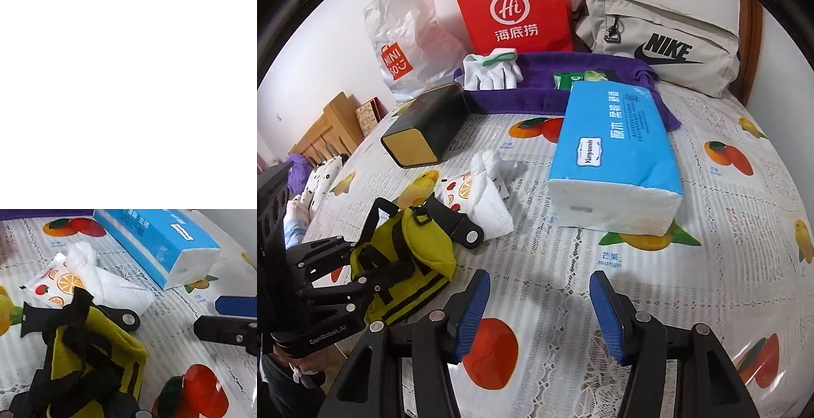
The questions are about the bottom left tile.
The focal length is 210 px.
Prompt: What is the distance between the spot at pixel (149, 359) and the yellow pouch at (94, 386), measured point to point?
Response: 8 centimeters.

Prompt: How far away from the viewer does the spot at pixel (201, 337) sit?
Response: 16 centimeters.

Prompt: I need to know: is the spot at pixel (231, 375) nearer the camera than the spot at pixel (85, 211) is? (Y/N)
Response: Y.

